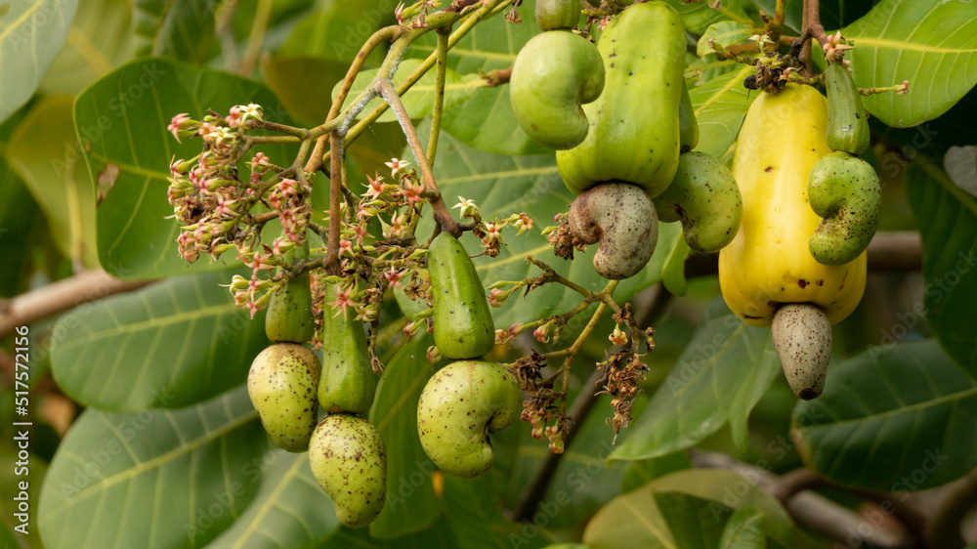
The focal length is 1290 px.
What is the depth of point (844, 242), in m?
0.40
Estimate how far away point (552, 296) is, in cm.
56.3
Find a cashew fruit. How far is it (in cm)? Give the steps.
Position in the image: (782, 215)
Edges: (770, 322), (780, 92)
Apparent size = sqrt((780 - 770)^2 + (322 - 92)^2) = 230 px
Actual size ≈ 7.8 cm
Depth = focal length * actual size / apparent size = 1290 * 7.8 / 230 = 43.7 cm
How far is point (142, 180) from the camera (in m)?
0.63
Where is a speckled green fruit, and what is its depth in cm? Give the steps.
Position in the image: (458, 302)
Edges: (443, 232), (471, 358)
Apparent size = sqrt((471 - 443)^2 + (358 - 232)^2) = 129 px
Actual size ≈ 4.1 cm
Depth = focal length * actual size / apparent size = 1290 * 4.1 / 129 = 41.0 cm
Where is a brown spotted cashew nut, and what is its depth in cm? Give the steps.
Position in the image: (615, 228)
Edges: (598, 185), (636, 273)
Apparent size = sqrt((636 - 598)^2 + (273 - 185)^2) = 96 px
Actual size ≈ 2.8 cm
Depth = focal length * actual size / apparent size = 1290 * 2.8 / 96 = 37.6 cm
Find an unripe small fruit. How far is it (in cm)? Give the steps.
Position in the image: (350, 467)
Edges: (336, 413), (364, 526)
Apparent size = sqrt((364 - 336)^2 + (526 - 413)^2) = 116 px
Actual size ≈ 3.7 cm
Depth = focal length * actual size / apparent size = 1290 * 3.7 / 116 = 41.1 cm
